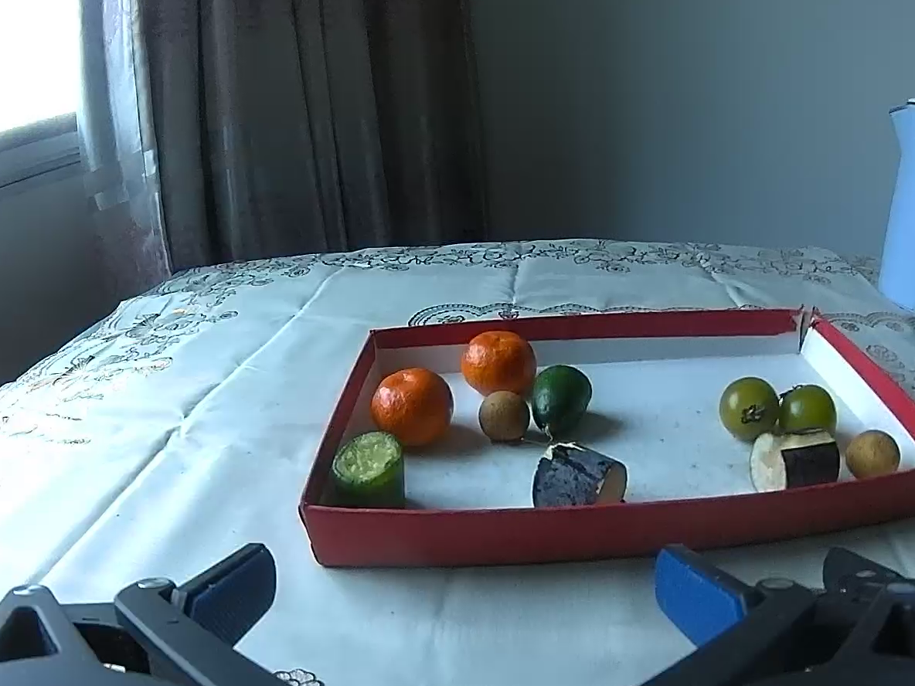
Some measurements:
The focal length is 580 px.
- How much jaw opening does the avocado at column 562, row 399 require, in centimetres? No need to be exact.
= 3
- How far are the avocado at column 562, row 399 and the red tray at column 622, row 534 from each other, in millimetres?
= 102
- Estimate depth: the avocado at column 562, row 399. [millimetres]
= 305
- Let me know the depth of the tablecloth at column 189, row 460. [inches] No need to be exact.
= 12
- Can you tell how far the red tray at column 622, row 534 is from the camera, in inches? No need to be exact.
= 9
